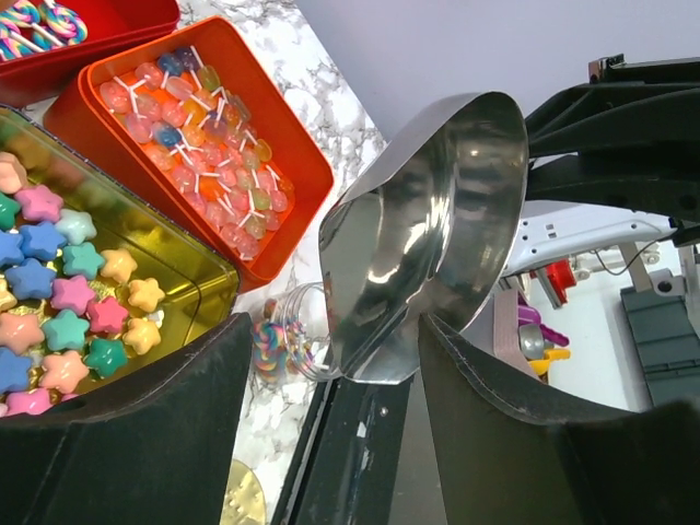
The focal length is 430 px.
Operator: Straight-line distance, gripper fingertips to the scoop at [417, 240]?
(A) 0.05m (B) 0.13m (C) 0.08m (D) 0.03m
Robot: (C)
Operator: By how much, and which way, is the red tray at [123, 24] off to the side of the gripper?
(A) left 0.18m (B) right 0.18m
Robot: (A)
